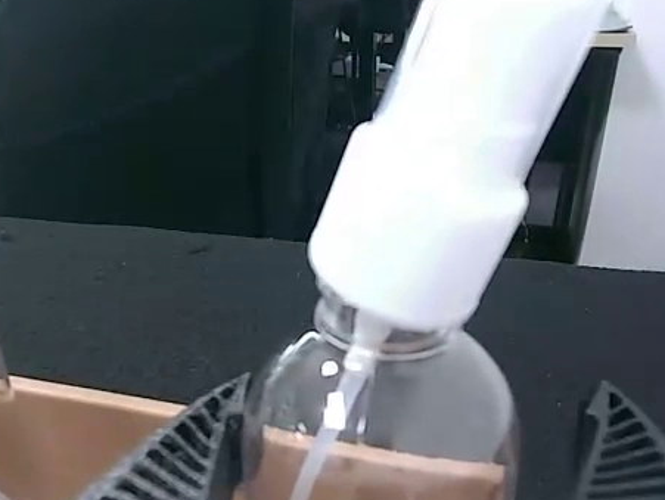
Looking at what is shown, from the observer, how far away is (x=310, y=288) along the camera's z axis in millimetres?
284

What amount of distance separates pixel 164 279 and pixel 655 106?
1306 mm

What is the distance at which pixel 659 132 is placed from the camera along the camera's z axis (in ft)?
4.432

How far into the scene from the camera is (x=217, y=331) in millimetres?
256

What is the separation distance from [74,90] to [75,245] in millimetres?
238

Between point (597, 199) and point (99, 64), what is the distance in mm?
1230

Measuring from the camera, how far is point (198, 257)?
303 millimetres

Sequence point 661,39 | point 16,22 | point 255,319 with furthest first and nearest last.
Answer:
1. point 661,39
2. point 16,22
3. point 255,319

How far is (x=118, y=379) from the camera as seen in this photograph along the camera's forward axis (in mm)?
232

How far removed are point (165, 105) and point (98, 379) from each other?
334 mm

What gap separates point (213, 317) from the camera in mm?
263

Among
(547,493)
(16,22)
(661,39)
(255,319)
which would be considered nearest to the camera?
(547,493)

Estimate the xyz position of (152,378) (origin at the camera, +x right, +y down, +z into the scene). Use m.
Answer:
(-0.063, 0.045, 0.233)

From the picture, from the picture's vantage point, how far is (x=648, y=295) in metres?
0.272

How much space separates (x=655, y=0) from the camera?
1.287 meters

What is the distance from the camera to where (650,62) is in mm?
1326

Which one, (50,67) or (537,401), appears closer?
(537,401)

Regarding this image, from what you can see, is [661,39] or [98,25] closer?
[98,25]

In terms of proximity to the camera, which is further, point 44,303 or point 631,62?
point 631,62

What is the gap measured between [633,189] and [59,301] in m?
1.373

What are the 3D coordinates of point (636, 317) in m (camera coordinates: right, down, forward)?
(0.117, 0.026, 0.259)

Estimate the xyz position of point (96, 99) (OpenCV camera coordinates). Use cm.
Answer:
(-17.9, -11.4, 51.4)

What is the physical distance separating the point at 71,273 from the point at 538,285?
0.200 m
